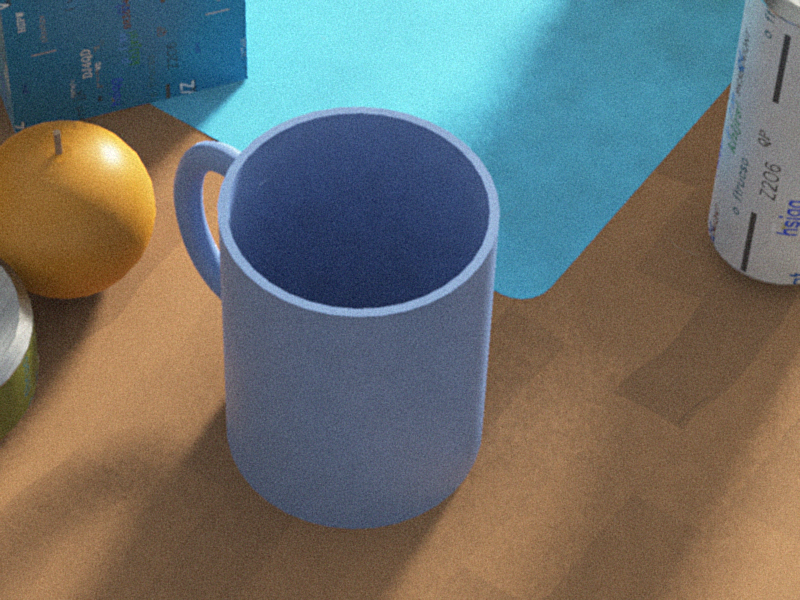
What's the distance from my viewpoint to the mug at (348,375), in centimetres? Roughly is fine. Tell me briefly. -> The camera is 82 centimetres from the mug at (348,375).
Could you work out the distance between the mug at (348,375) and point (777,81), in centimetres? Roughly is fine. Tell me briefly. -> Close to 18 centimetres.
I need the depth offset of point (555,94) relative to point (322,506), please. I need it in centimetres. Roughly is fine. Tell me briefly. -> 14 centimetres, approximately.
I'd like to know which is nearer the camera: point (723,53) or point (777,81). Tell me briefly. -> Point (777,81) is in front.
Give me the range from the camera to point (767,58). I need it in centimetres. Roughly is fine. Tell me briefly. -> It's roughly 88 centimetres from the lens.
what is distance of point (461,583) to the camera
I need it in centimetres. Roughly is fine. Tell me briefly. -> It's roughly 87 centimetres from the lens.
